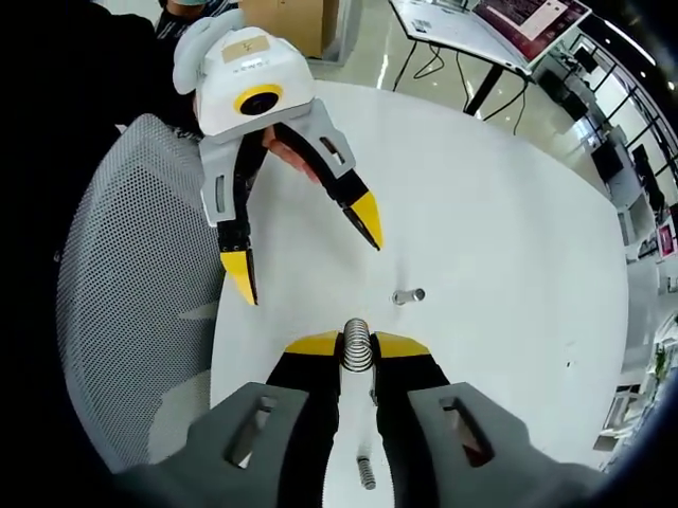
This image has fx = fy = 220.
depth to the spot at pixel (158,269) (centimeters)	17
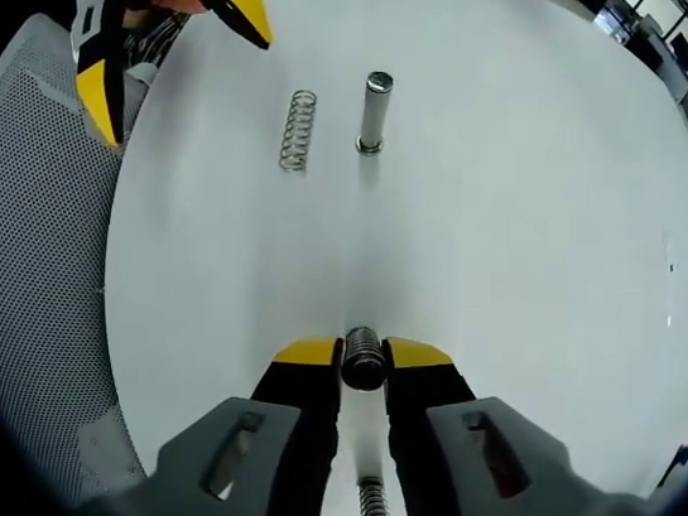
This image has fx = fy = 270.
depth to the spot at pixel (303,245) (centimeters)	14
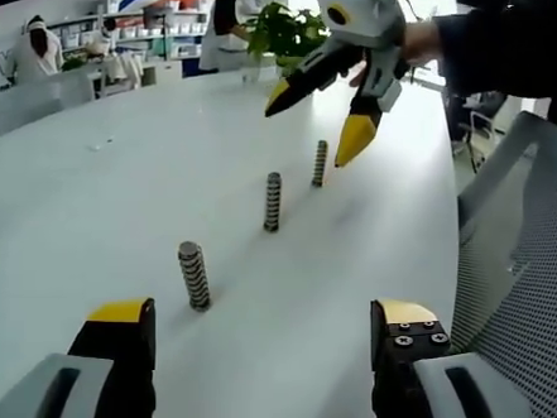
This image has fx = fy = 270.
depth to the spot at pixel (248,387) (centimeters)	13
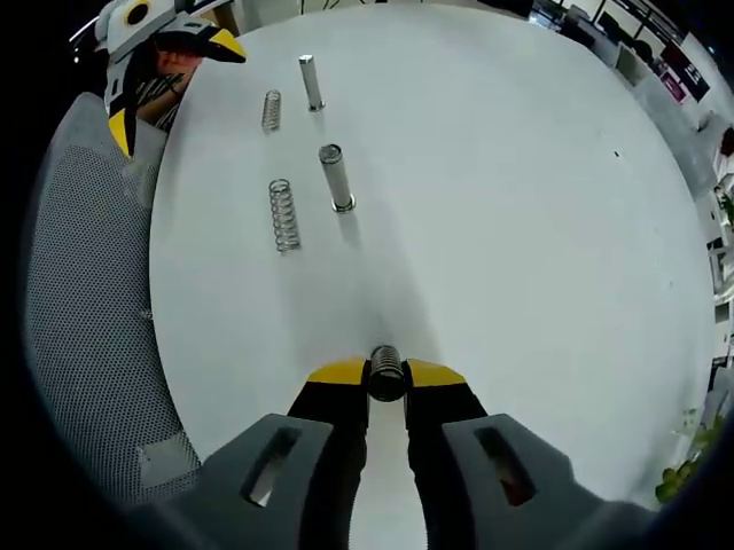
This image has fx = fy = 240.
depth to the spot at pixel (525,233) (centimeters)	17
